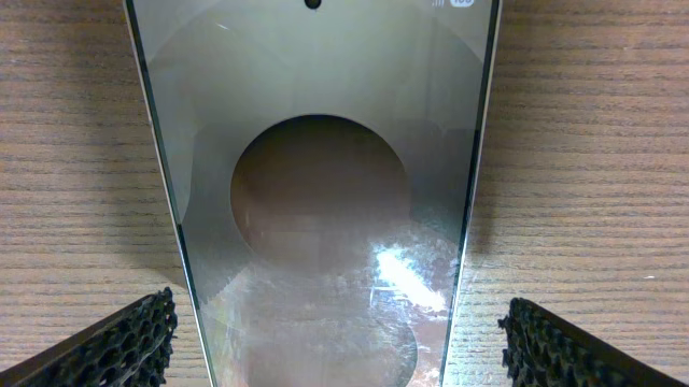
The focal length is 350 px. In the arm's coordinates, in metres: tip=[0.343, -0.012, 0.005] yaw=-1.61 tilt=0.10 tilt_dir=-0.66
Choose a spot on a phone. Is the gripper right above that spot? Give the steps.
Phone: pixel (322, 215)
Going straight down, the gripper lands at: (341, 285)
Offset right in the image ≈ -0.005 m
Offset up in the image ≈ 0.025 m
Image right, in the arm's axes = (cos(yaw), sin(yaw)) = (cos(-1.61), sin(-1.61)) = (-0.039, -0.999)
Image up, in the arm's axes = (-sin(yaw), cos(yaw)) = (0.999, -0.039)
Move = offset right × image right + offset up × image up = -0.005 × (-0.039, -0.999) + 0.025 × (0.999, -0.039) = (0.025, 0.004) m
New position = tip + move = (0.343, -0.012) + (0.025, 0.004) = (0.368, -0.008) m
Length of the move = √(0.025² + 0.004²) = 0.025 m
Lined up (within 0.02 m)? 0.025 ≥ 0.02, so no
